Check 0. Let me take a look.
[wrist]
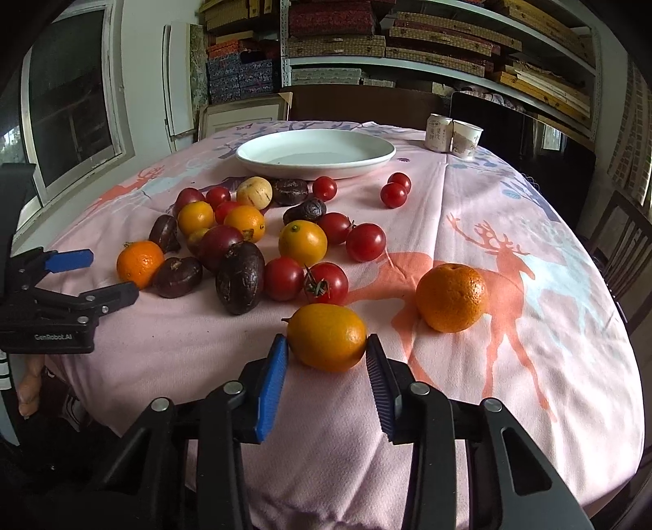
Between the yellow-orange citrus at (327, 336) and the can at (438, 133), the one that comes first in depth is the yellow-orange citrus.
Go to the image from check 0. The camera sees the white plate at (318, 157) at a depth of 395 millimeters.
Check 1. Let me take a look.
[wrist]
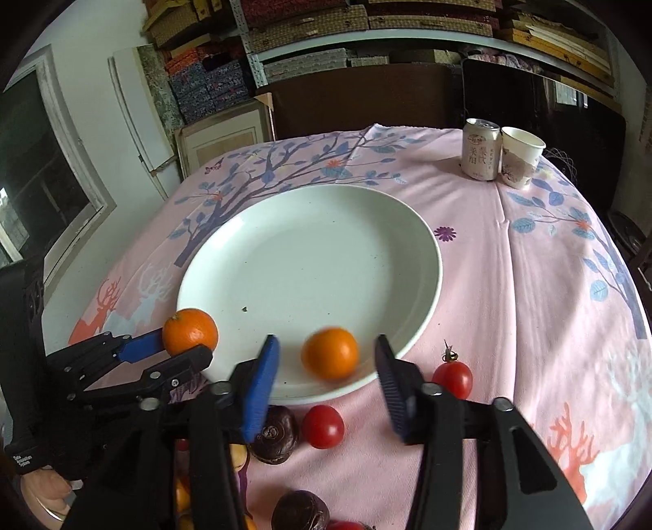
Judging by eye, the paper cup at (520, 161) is 256 millimeters from the camera.
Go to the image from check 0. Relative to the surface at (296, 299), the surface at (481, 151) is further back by 367 millimeters.
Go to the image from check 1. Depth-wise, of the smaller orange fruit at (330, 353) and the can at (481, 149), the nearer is the smaller orange fruit.
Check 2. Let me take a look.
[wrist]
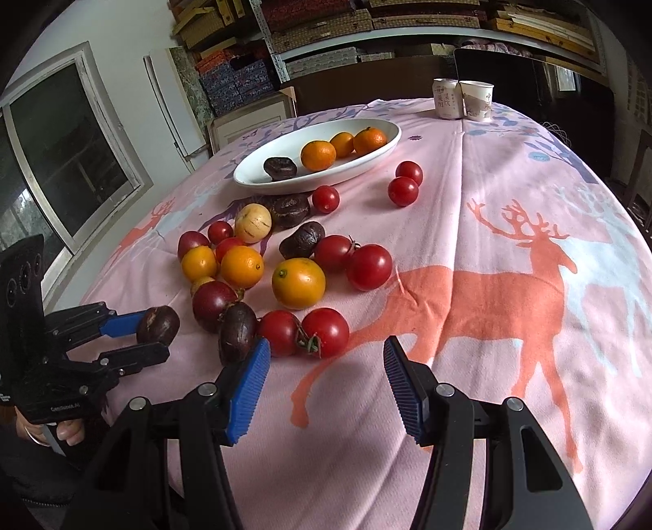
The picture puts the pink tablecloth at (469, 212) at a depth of 201 millimeters.
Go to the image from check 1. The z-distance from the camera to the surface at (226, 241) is 287 millimeters.
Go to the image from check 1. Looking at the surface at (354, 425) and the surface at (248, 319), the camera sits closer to the surface at (354, 425).
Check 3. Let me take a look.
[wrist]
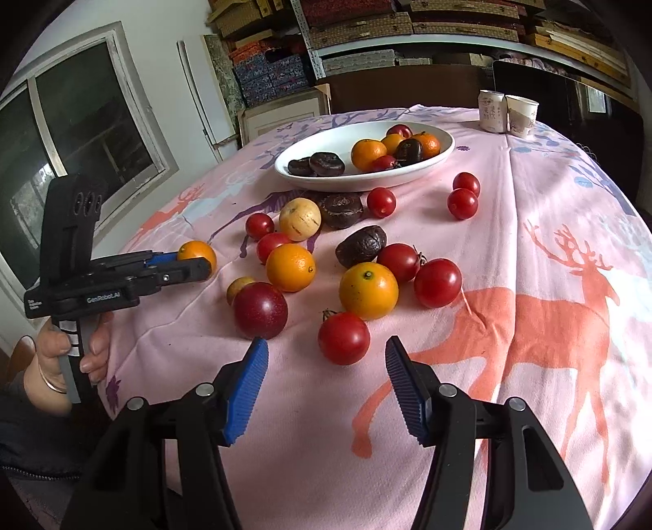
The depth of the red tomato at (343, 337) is 129 millimeters.
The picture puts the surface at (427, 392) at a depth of 73 millimeters.
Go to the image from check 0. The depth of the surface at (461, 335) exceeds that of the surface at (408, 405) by 73 millimeters.
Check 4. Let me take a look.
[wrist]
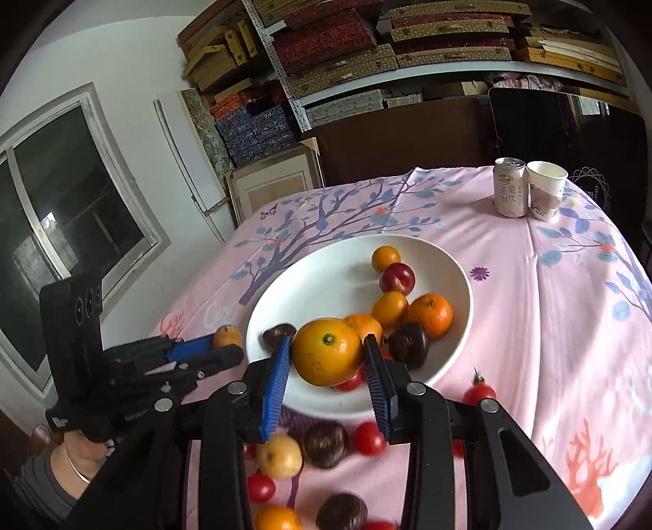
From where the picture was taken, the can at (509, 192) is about 303 millimeters away.
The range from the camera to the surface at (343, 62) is 815 millimeters.
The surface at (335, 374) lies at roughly 110 millimeters from the camera.
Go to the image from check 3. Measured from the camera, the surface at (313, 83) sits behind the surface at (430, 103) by 217 millimeters.
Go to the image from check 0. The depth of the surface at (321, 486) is 77 millimeters.
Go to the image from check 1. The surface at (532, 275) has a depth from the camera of 197 millimeters.
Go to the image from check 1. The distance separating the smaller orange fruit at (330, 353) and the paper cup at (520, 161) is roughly 368 millimeters.
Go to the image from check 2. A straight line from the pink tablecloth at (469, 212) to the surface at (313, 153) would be 202 millimeters long.
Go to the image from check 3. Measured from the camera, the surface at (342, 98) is 1101 millimeters away.
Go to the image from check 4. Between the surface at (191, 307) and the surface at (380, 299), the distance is 377 millimeters.
